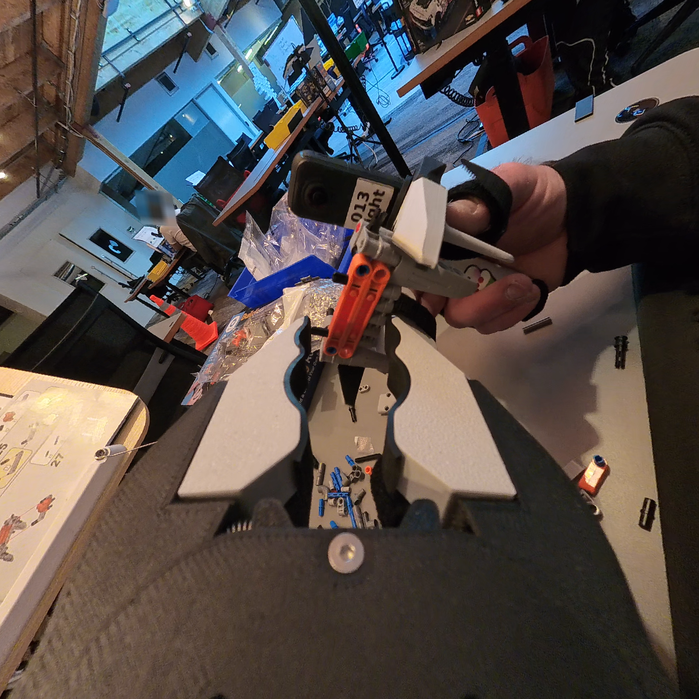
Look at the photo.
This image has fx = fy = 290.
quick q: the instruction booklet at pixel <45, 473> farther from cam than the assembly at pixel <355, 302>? yes
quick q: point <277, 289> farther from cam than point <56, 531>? yes
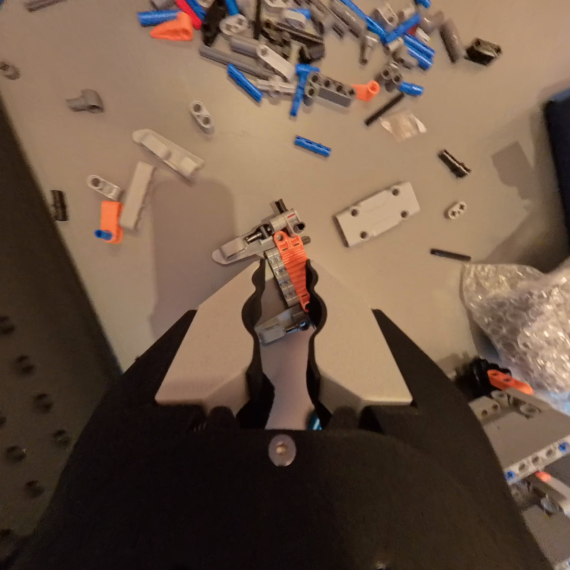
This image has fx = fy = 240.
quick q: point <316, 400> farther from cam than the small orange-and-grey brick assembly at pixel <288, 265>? no
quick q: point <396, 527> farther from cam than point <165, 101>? no
